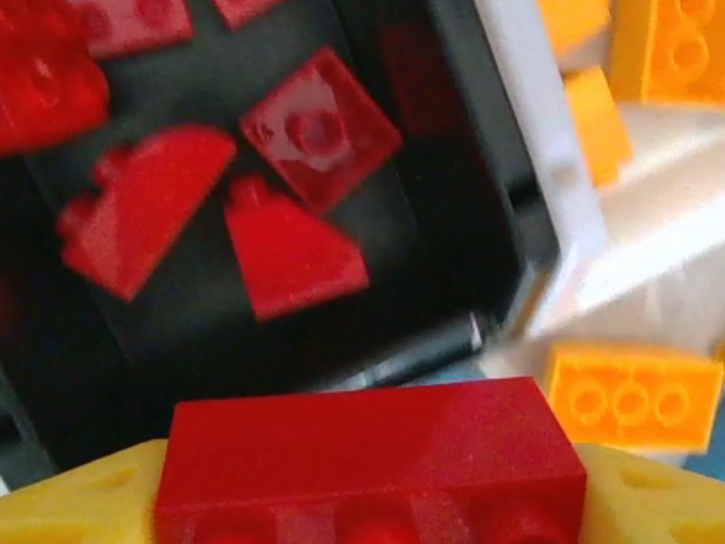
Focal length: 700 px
Depth of the black bin at x=434, y=38 from the viewer, in centimetres? 13.0 cm
Depth of the white bin at x=567, y=233 from the viewer, in centimetres? 14.4 cm
Depth of the spot at x=54, y=59 from the viewer, in centimetres? 14.9 cm
Depth of the spot at x=446, y=180 from the viewer, in centimetres? 16.6 cm
Depth of the red brick at x=372, y=491 from the viewer, in centimetres? 7.5 cm
